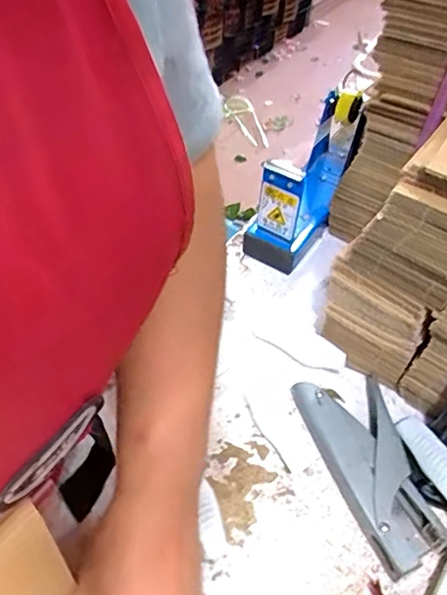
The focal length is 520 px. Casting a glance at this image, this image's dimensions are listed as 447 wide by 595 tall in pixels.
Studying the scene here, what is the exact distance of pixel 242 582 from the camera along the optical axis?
36.3cm

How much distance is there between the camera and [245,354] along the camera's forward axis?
0.474m

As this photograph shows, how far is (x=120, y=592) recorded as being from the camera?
261 millimetres

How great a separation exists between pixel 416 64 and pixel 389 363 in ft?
0.805

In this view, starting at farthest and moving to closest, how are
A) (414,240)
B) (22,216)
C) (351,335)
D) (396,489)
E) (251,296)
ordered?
(251,296) → (351,335) → (396,489) → (414,240) → (22,216)

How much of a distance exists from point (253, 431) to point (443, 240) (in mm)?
213

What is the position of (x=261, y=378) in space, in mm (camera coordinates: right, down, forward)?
(34, 72, 463)

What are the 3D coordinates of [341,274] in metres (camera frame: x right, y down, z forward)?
(0.095, -0.019, 0.422)

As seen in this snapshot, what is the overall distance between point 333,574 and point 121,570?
0.175 meters

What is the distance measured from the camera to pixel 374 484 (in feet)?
1.287

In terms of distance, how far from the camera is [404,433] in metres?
0.428

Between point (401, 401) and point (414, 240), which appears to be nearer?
point (414, 240)

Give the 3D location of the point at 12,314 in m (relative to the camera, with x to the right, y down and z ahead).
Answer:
(-0.054, 0.004, 0.132)

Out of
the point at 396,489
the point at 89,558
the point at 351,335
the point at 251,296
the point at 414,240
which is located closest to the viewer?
the point at 89,558

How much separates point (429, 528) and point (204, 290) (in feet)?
0.792

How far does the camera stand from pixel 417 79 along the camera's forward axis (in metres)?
0.422

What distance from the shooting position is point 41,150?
0.135 metres

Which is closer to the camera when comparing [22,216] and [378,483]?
[22,216]

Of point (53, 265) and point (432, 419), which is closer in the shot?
point (53, 265)

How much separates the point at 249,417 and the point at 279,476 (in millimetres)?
53

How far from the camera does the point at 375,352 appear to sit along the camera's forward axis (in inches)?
17.60

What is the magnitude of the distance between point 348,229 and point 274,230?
9.4 cm

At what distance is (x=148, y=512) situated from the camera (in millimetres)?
277
